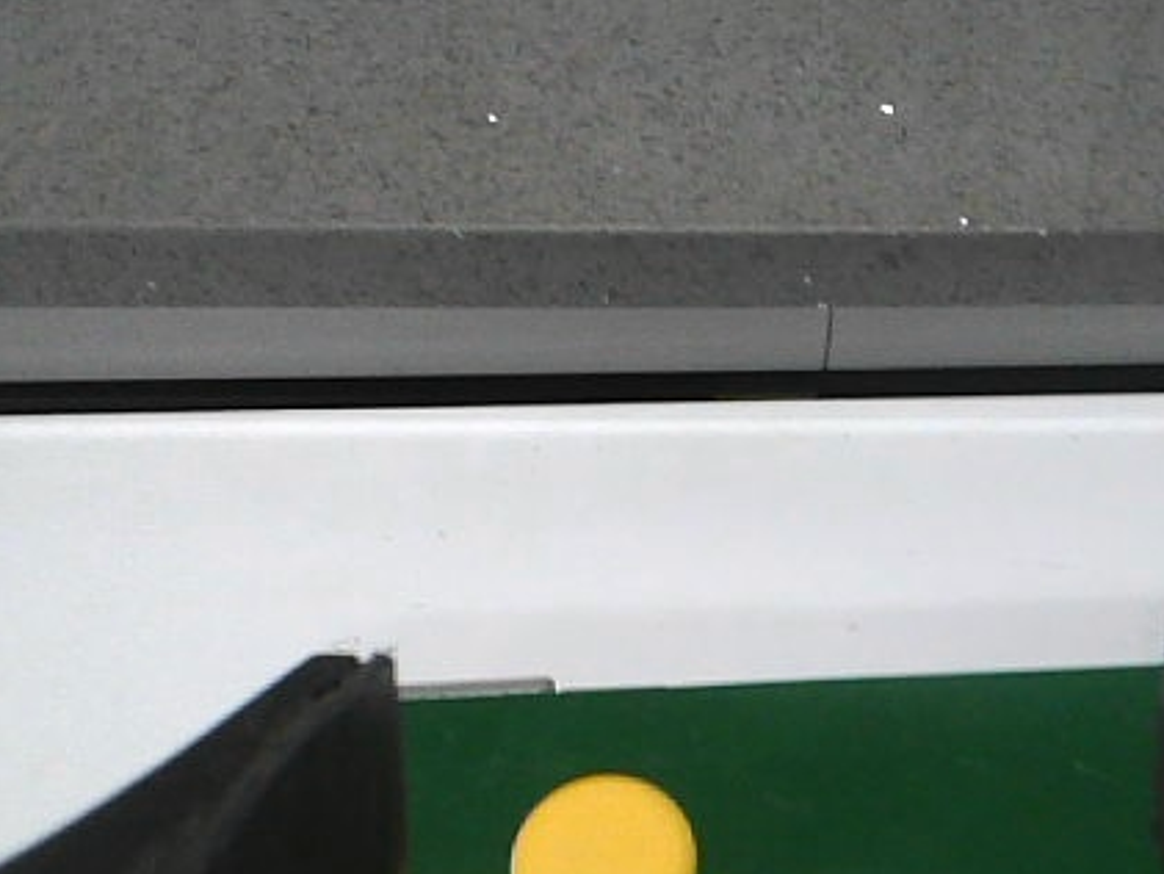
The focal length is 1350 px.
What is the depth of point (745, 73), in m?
0.57
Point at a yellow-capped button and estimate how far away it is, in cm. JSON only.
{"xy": [604, 856], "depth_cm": 28.0}
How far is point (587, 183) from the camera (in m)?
0.52
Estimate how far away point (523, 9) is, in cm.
60.2
